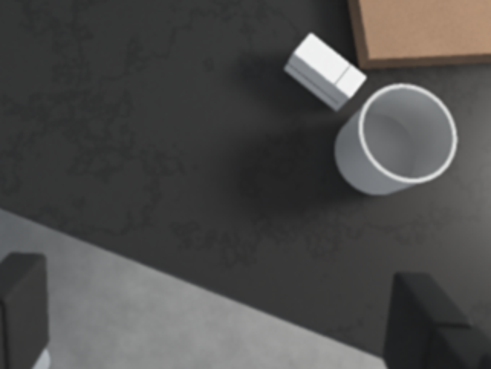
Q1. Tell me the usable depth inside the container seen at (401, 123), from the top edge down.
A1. 5.3 cm

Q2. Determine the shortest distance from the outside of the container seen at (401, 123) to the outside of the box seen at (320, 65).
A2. 1.2 cm

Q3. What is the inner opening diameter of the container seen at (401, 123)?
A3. 7.1 cm

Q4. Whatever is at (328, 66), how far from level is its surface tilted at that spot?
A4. 1°

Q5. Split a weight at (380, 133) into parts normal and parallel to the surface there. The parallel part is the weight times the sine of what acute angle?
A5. 0°

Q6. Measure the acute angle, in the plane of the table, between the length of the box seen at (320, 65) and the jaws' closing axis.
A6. 36°

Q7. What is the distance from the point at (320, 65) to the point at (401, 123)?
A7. 8.9 cm

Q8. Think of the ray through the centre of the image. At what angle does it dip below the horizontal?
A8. 74°

